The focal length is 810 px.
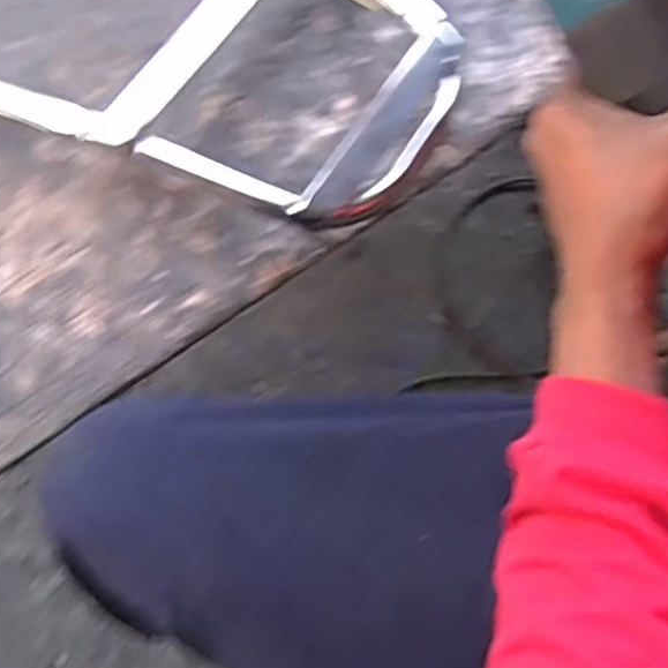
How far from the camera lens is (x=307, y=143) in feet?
1.869

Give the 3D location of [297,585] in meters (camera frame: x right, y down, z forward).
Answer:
(-0.017, 0.114, 0.383)

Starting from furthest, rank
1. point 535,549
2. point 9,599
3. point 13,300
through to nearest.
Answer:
point 9,599 > point 13,300 > point 535,549

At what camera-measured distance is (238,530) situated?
1.277ft

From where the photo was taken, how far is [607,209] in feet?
1.156

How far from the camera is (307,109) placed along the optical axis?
57.6 centimetres

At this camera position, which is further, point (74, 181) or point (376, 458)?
point (74, 181)

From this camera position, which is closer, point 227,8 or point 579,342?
point 579,342

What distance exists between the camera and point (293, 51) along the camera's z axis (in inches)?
23.01

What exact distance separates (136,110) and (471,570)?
0.345 meters

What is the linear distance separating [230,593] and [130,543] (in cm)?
5.4

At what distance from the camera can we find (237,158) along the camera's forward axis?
56.2 centimetres

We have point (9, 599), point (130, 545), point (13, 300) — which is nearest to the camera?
point (130, 545)

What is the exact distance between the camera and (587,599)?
0.333 meters

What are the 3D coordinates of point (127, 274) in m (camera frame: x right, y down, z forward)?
(-0.140, -0.041, 0.542)

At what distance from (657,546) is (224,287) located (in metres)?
0.306

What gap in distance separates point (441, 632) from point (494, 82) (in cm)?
37.9

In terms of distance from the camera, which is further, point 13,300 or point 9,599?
point 9,599

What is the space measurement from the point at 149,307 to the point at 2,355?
0.325 feet

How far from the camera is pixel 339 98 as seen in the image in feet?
1.895

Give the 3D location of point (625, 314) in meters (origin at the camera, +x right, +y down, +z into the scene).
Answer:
(0.127, -0.009, 0.357)

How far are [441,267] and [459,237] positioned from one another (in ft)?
0.156

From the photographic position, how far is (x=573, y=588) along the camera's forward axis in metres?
0.337
